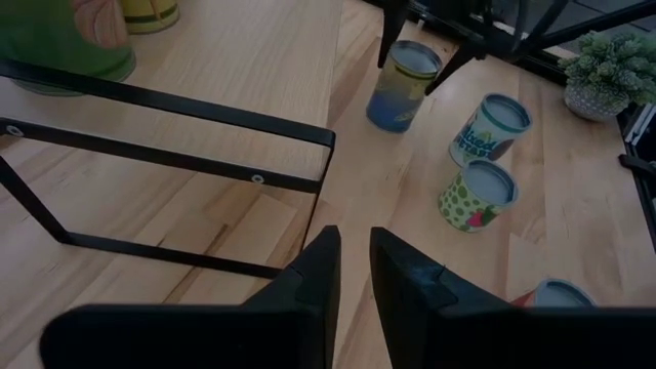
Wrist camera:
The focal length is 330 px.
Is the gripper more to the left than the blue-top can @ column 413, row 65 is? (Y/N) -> Y
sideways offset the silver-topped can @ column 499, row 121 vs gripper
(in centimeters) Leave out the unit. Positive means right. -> 18.6
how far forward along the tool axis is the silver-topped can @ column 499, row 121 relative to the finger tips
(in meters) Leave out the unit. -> 0.290
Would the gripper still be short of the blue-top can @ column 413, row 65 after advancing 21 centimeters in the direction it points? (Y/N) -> Y
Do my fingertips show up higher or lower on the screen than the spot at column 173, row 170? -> lower
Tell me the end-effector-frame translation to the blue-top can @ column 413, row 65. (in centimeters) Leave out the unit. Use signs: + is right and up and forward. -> [8.7, 5.8, 32.0]
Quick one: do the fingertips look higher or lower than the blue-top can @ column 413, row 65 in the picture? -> lower
